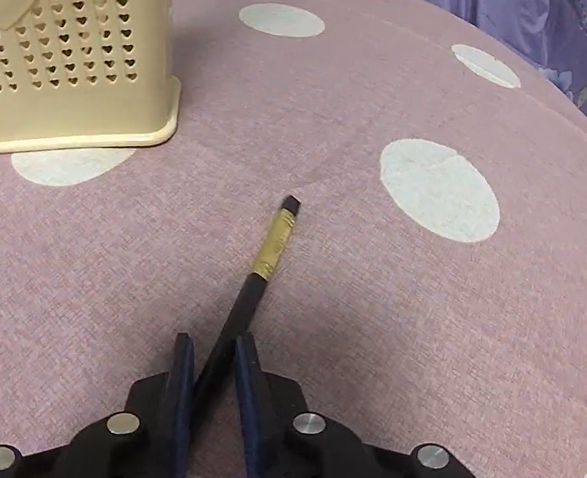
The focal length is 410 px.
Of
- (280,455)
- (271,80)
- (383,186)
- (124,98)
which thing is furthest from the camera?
(271,80)

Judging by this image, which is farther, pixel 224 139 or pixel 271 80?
pixel 271 80

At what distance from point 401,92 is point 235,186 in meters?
0.14

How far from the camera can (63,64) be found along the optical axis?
13.8 cm

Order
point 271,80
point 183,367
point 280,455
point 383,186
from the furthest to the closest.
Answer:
point 271,80
point 383,186
point 183,367
point 280,455

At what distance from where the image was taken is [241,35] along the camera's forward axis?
0.872ft

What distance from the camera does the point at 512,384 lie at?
13.8 centimetres

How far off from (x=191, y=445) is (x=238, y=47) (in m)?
0.24

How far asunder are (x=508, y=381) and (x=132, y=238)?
16.0 centimetres

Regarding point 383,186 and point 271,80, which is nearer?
point 383,186

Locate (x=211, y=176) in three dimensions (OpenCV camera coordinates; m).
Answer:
(-0.036, -0.028, 0.175)

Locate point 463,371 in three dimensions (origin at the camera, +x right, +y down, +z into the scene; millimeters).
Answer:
(66, 49, 138)

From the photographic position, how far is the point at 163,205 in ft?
0.53

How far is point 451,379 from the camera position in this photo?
0.14 m

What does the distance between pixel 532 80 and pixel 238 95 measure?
296mm

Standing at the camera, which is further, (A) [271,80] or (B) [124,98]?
(A) [271,80]

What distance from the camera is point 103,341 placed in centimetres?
12.2

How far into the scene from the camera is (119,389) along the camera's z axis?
11.3cm

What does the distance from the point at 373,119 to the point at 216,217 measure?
0.11m

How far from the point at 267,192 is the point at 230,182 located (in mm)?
17

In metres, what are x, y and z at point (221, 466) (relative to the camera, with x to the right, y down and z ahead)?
(-0.019, 0.067, 0.106)

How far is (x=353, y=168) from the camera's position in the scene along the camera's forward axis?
0.19m

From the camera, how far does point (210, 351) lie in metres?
0.13
